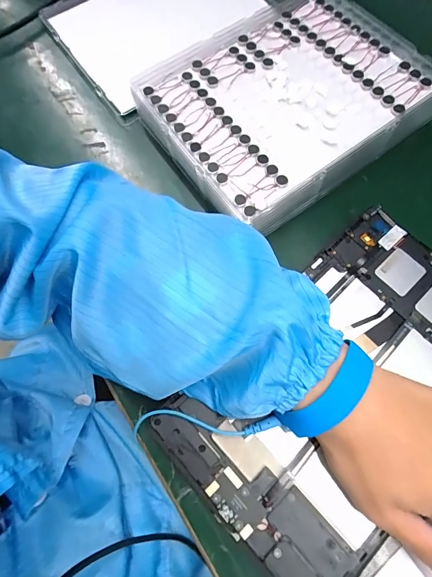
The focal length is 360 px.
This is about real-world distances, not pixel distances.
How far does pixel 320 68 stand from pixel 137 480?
0.444 meters

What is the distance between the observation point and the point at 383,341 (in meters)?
0.252

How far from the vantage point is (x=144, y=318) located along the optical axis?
0.694 ft

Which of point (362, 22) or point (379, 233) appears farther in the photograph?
point (362, 22)

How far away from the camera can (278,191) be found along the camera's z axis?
269mm

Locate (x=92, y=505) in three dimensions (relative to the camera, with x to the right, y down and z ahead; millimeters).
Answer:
(-115, 202, 339)

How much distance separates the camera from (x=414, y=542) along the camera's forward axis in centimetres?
20.1

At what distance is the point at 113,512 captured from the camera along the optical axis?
0.336 m

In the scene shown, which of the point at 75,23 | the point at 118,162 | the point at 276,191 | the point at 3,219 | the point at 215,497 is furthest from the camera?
the point at 75,23

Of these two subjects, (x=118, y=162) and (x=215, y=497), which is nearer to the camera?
(x=215, y=497)

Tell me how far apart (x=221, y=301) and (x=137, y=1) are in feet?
1.433

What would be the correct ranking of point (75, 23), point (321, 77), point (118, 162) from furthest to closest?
1. point (75, 23)
2. point (118, 162)
3. point (321, 77)

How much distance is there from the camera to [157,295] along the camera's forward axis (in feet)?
0.687

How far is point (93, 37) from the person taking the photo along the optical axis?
18.29 inches

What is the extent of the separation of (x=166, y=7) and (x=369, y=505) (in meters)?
0.584

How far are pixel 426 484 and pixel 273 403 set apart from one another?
0.299 feet

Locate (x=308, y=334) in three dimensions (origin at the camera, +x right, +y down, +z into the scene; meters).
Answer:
(0.049, 0.024, 0.186)

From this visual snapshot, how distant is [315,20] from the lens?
0.320m

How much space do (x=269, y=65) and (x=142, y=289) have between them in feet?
0.770

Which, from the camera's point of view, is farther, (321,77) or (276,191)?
(321,77)

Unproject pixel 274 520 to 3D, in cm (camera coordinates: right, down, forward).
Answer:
(3.5, 14.0, 21.7)

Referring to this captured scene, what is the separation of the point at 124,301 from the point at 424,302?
0.214 metres

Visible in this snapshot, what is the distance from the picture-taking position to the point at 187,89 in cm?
30.1
